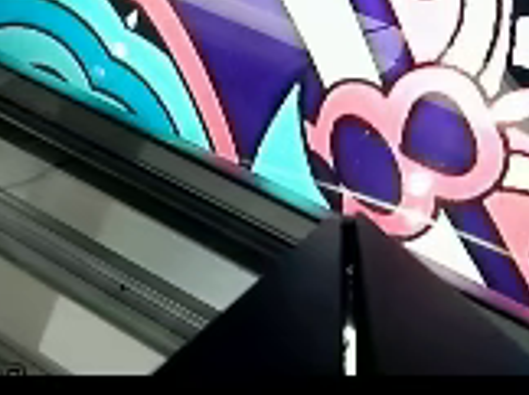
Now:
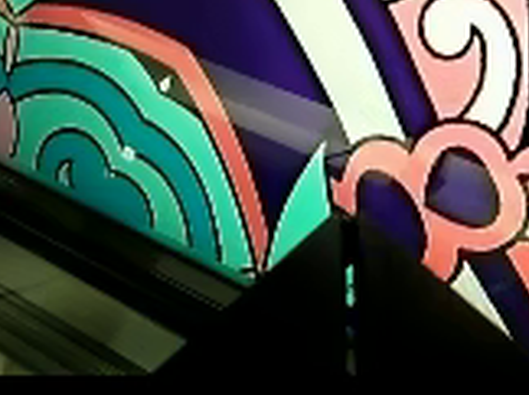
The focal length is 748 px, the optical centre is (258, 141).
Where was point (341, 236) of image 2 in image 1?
on the gripper
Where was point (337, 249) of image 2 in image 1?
on the gripper
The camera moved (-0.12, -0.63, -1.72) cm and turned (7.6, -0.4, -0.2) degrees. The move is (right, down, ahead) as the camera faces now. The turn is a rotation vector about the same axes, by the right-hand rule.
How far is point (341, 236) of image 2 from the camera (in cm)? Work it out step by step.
Match in image 1: it moves with the camera, so can't triangulate
Estimated depth ≈ 14.9 cm
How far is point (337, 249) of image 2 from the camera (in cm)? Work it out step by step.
Match in image 1: it moves with the camera, so can't triangulate
Estimated depth ≈ 14.3 cm
